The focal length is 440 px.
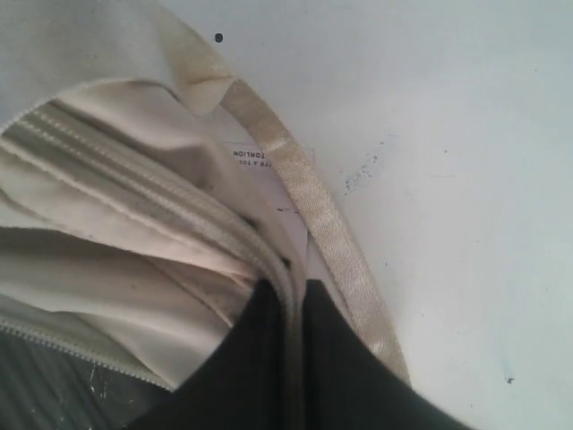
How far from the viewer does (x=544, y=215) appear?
0.204 metres

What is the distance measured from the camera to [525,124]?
201 mm

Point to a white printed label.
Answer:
(260, 157)

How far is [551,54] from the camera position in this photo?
19.8 centimetres

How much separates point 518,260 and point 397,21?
0.123 m

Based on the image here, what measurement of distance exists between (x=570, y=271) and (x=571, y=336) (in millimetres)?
31

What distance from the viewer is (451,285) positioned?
21.2 centimetres

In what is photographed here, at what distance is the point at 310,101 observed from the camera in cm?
21.4

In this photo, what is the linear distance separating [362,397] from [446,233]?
156 mm

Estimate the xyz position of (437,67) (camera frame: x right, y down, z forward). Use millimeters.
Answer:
(68, -57, 199)

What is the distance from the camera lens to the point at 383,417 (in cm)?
6.1

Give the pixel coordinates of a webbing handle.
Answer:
(327, 229)

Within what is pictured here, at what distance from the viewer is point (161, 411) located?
0.208 ft

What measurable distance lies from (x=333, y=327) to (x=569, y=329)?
17.4 centimetres

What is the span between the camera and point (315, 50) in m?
0.208

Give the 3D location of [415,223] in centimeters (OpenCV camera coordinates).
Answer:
(6.2, 1.3, 20.9)
